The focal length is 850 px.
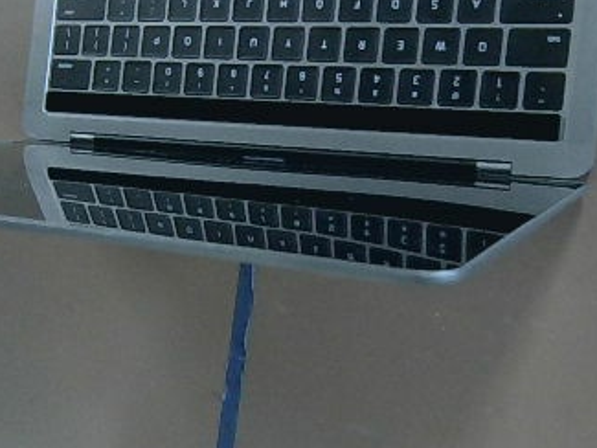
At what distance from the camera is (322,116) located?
398 millimetres

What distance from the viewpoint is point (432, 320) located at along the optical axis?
37.8cm

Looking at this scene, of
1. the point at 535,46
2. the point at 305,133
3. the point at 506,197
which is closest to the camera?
the point at 506,197

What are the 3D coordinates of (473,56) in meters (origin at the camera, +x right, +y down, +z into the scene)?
(0.076, -0.073, 0.369)

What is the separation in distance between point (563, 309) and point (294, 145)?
0.144 meters

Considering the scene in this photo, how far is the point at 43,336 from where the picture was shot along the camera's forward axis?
0.472 m

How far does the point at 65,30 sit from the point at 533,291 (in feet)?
0.926

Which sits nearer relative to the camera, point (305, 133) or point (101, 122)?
point (305, 133)

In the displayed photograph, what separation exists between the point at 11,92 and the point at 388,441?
28.7cm

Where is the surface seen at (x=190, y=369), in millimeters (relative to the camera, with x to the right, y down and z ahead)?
(-55, 74, 431)

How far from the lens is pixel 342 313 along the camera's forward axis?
397 millimetres

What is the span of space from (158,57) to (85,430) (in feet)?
0.656

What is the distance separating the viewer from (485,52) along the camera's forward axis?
367mm

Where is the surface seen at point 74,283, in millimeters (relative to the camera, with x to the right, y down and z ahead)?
(-121, 32, 465)

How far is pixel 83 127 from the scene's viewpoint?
458 mm

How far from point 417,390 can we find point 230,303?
0.341ft

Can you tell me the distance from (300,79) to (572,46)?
0.409ft

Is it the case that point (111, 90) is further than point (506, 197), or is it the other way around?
point (111, 90)

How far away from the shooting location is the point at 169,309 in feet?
1.436

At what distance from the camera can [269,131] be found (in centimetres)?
41.0

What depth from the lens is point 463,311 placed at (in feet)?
1.220

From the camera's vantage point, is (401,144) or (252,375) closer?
(401,144)

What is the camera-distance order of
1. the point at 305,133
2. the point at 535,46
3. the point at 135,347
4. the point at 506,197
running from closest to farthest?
the point at 506,197 → the point at 535,46 → the point at 305,133 → the point at 135,347
